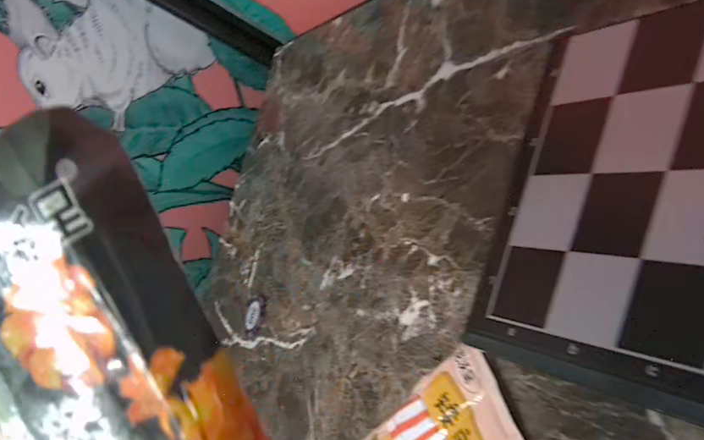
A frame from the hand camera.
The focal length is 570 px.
Q: Which would the camera see as farther away: point (135, 348) or point (289, 390)?
A. point (135, 348)
B. point (289, 390)
A: B
Q: Distance of point (305, 301) from the lens?
A. 34 inches
B. 18 inches
A: B
Q: Which is more close to camera, point (36, 434) or point (196, 8)?
A. point (196, 8)
B. point (36, 434)
A: B
Q: what depth is point (103, 364) at
A. 2 inches
B. 4 inches
A: B
Q: At what distance from the camera does point (14, 191) appear?
A. 4 inches
B. 2 inches
C. 6 inches
A: A
Q: How far is point (289, 390) away from point (103, 364)?
A. 24 inches
B. 14 inches
C. 8 inches
D. 5 inches
A: B
